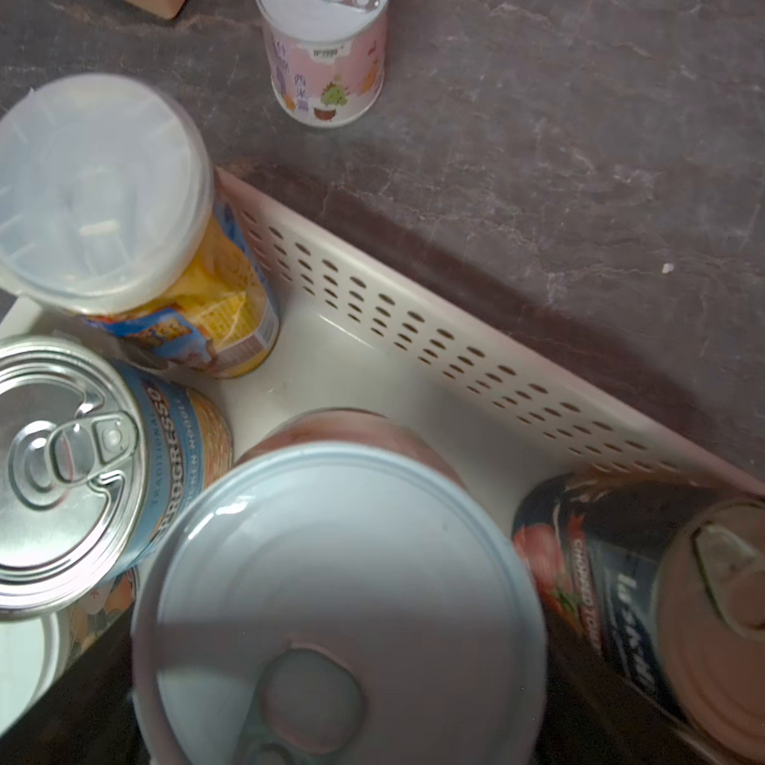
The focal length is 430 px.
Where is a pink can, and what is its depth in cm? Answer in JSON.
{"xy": [325, 38], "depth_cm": 22.6}
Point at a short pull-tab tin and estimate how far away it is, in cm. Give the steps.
Location: (733, 561)
Opposite edges: (713, 606), (764, 555)
Span in the image = sqrt((764 - 713)^2 + (606 - 555)^2) = 72 px
Actual span: about 2.2 cm
Depth = focal length * actual span / span in the image = 430 * 2.2 / 72 = 13.1 cm
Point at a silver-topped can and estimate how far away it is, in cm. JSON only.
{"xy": [57, 452], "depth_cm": 14.5}
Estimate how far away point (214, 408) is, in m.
0.240
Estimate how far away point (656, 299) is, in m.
0.257
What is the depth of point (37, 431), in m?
0.146
